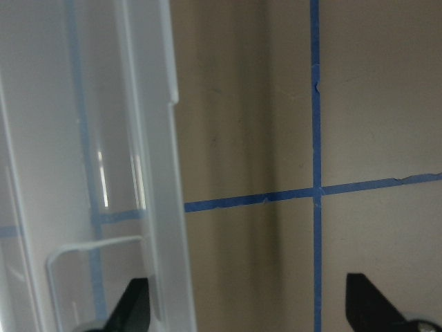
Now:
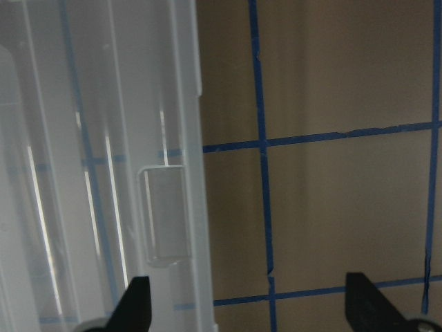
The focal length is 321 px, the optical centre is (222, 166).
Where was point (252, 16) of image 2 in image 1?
[314, 40]
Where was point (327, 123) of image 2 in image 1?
[384, 168]
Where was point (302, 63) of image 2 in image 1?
[363, 98]
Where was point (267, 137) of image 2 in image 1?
[322, 185]
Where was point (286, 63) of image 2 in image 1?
[347, 98]
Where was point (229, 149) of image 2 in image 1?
[278, 199]
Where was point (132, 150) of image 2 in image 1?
[155, 202]
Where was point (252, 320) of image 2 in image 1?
out of view
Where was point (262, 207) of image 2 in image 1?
[311, 270]
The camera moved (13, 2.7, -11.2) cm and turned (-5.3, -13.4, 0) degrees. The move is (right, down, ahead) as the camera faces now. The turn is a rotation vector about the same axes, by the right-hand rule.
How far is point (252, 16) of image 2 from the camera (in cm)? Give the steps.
In image 1: (314, 40)
Lens distortion: small
Corrected for the turn = (314, 40) rotated by (5.3, 13.4, 0) degrees = (409, -12)
Disparity in x = 409 - 252 = 157 px
Pixels from centre = 409 - 222 = 187 px
Depth = (focal length × move right - pixels from centre × move ahead) / disparity = (321 × 13 - 187 × (-11.2)) / 157 = (4173 - (-2094.4)) / 157 = 6267.4 / 157 = 39.9 cm
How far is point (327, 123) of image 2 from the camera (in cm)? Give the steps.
In image 1: (384, 168)
Lens distortion: small
Corrected for the turn = (384, 168) rotated by (5.3, 13.4, 0) degrees = (494, 136)
Disparity in x = 494 - 327 = 167 px
Pixels from centre = 494 - 222 = 272 px
Depth = (focal length × move right - pixels from centre × move ahead) / disparity = (321 × 13 - 272 × (-11.2)) / 167 = (4173 - (-3046.4)) / 167 = 7219.4 / 167 = 43.2 cm
